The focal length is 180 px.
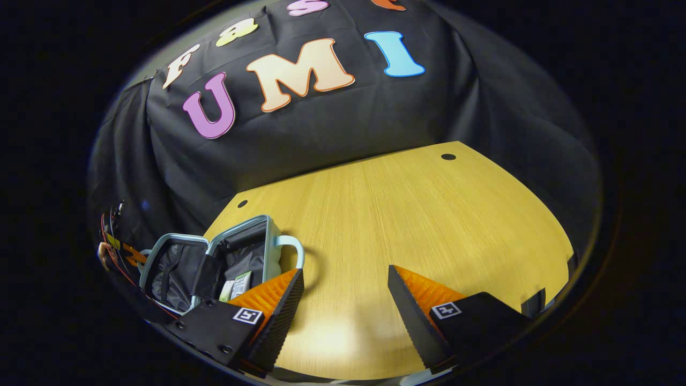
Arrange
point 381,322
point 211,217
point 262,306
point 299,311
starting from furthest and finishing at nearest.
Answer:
point 211,217, point 299,311, point 381,322, point 262,306

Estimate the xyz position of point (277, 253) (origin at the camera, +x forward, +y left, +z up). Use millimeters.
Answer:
(343, 145, -138)

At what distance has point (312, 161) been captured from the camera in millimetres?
693

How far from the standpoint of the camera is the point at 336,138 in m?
0.636

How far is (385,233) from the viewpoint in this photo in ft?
1.205

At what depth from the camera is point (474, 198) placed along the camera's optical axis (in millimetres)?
354

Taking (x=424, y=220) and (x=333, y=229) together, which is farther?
(x=333, y=229)

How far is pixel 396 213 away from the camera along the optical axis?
407mm

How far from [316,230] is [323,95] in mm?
530

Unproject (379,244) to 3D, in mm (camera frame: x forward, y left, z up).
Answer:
(349, -77, -110)

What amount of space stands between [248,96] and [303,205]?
53.8cm

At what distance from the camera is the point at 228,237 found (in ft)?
1.292

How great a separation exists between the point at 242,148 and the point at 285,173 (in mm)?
239

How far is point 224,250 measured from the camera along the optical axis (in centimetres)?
39.7

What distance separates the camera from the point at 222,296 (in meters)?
0.261

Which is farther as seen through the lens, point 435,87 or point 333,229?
point 435,87

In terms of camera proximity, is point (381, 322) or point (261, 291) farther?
point (381, 322)

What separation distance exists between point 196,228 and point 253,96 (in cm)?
90.4

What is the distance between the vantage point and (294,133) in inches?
23.91

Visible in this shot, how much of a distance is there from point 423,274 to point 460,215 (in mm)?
184

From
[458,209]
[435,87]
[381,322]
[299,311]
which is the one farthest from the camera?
[435,87]

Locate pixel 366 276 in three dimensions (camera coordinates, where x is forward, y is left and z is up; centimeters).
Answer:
(29.2, -4.4, -16.6)

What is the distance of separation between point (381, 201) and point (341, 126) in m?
0.369
